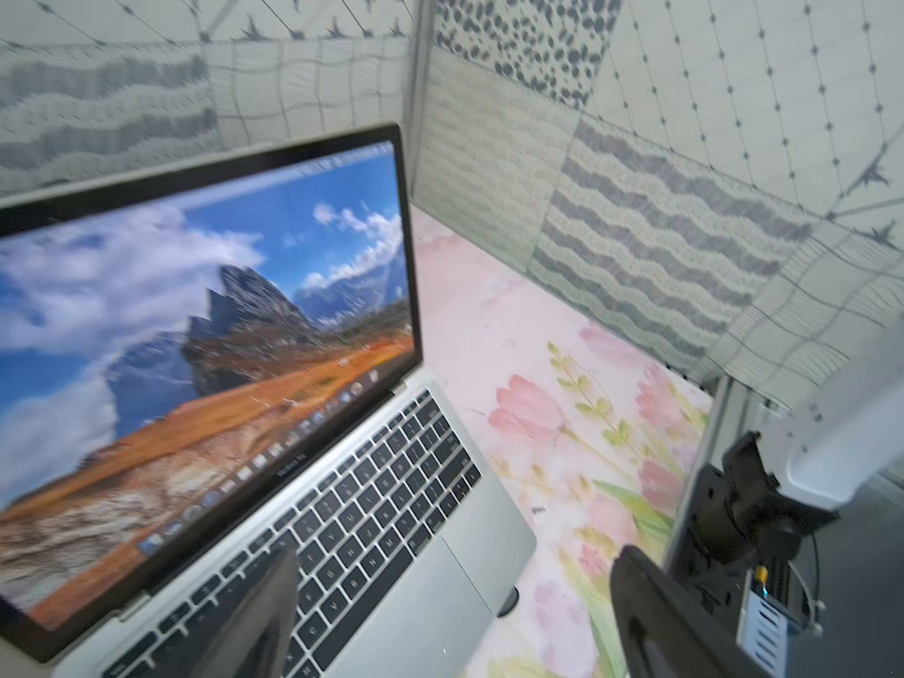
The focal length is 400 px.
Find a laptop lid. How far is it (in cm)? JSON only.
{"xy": [154, 332], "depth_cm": 20.0}
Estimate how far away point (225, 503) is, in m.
0.265
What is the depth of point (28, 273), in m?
0.158
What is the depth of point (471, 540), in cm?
37.4
